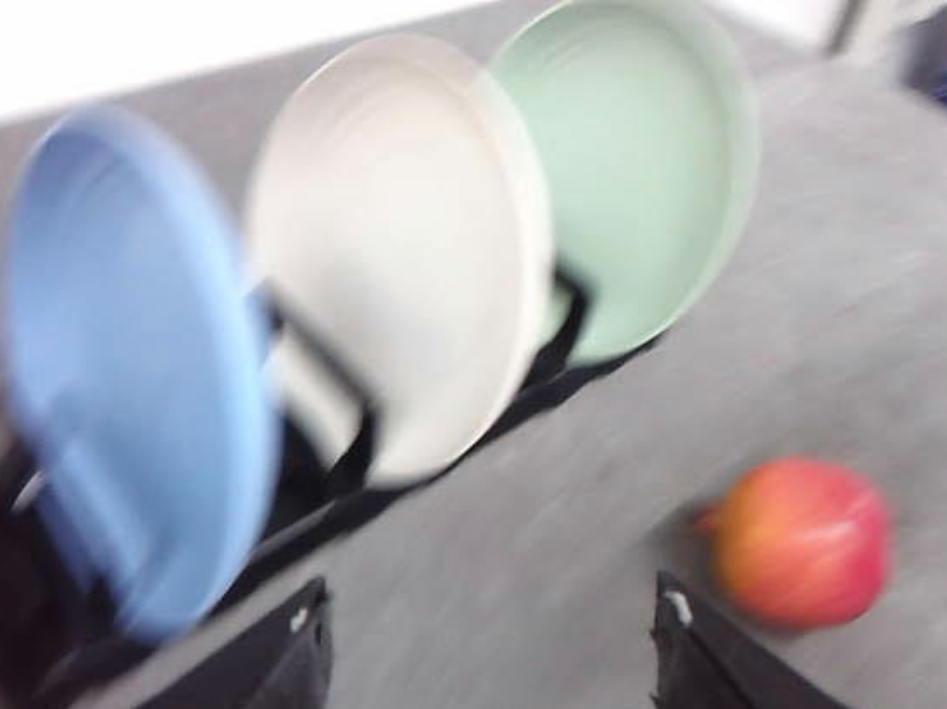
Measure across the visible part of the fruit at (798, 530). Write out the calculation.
Real size ~ 8.0 cm
Edge pixels: (779, 457), (823, 626)
Size in the image = sqrt((823 - 779)**2 + (626 - 457)**2) = 175 px
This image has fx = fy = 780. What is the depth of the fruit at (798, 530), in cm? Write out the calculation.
Distance = focal length * real size / size in the image = 780 * 8.0 / 175 = 35.7 cm
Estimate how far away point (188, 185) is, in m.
0.266
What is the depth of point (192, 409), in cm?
30.7
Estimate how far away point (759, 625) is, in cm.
39.4
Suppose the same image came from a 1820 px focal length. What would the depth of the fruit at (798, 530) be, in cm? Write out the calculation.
Distance = focal length * real size / size in the image = 1820 * 8.0 / 175 = 83.2 cm
